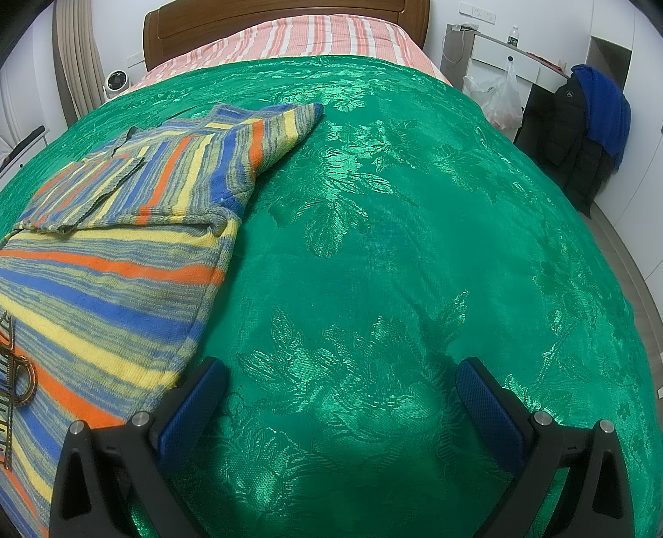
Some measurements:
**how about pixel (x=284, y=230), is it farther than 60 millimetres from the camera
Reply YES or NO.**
YES

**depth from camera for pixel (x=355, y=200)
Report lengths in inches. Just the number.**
6.0

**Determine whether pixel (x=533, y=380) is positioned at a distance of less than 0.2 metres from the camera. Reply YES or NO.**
YES

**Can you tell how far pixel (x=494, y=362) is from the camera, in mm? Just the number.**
93

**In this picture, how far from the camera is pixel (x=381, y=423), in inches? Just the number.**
3.2

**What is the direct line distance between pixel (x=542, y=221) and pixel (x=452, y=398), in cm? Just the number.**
13.7

